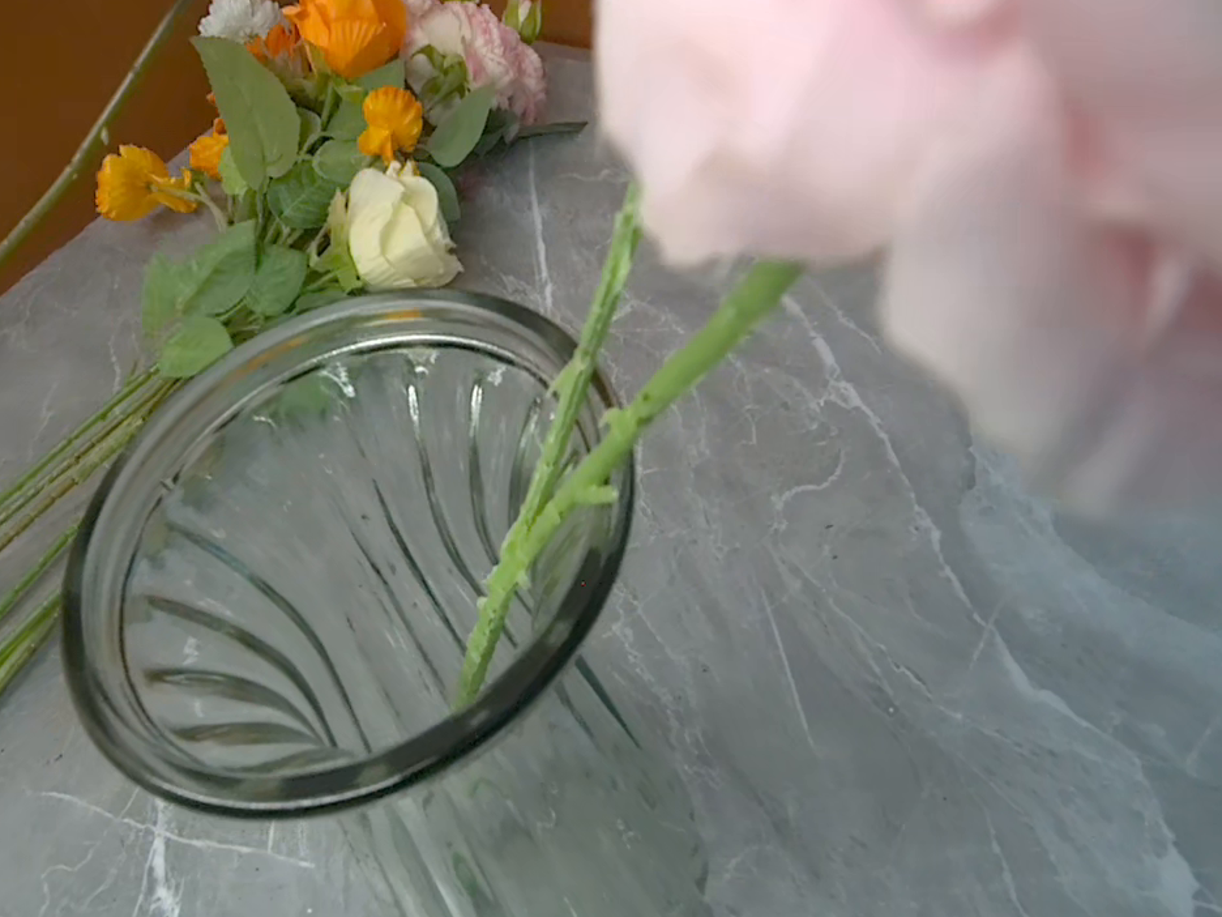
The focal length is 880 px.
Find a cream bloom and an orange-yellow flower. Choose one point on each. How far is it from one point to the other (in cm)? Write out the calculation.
Cream bloom: at (392, 203), depth ≈ 47.3 cm
Orange-yellow flower: at (349, 12), depth ≈ 51.9 cm
Difference in the image plane ≈ 12.4 cm
Depth difference = 51.9 - 47.3 = 4.6 cm
Distance = √(difference in the image plane² + depth difference²) = √(12.4² + 4.6²) = 13.2 cm
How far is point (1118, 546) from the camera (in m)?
0.341
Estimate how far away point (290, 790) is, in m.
0.120
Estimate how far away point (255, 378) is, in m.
0.178
